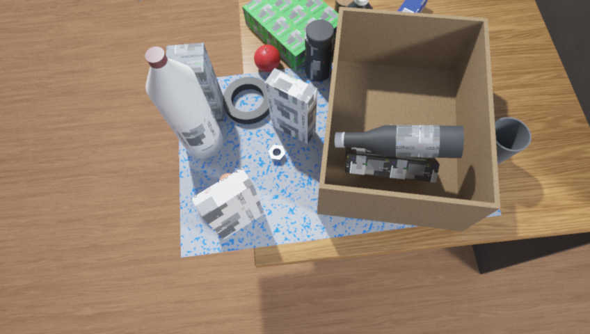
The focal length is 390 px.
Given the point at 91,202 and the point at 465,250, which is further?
the point at 91,202

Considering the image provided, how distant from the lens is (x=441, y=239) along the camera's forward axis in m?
0.796

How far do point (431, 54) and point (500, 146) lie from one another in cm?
27.9

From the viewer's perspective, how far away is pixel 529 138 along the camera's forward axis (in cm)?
75.0

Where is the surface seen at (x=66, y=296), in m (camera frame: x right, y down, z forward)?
(-0.887, 0.504, 1.516)

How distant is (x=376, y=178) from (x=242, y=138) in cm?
31.5

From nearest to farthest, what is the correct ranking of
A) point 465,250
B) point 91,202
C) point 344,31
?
point 344,31, point 465,250, point 91,202

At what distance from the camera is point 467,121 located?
81.9cm

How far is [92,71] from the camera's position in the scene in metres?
1.910

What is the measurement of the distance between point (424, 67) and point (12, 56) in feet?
6.662

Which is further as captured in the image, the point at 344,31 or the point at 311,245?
the point at 344,31

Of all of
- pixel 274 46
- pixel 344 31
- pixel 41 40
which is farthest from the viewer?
pixel 41 40

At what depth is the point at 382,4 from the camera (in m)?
1.029

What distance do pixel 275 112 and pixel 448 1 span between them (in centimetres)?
58.1

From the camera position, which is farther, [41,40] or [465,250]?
[41,40]

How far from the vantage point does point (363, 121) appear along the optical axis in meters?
0.898

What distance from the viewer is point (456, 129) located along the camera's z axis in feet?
2.285

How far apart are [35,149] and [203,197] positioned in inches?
59.33

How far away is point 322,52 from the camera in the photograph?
839mm

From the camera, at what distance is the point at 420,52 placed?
2.942 feet

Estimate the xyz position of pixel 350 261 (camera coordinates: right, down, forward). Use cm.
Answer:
(21.7, 37.0, 153.4)

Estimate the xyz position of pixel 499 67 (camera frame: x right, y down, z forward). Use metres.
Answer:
(0.495, -0.242, 0.946)

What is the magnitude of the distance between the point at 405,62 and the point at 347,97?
166 millimetres
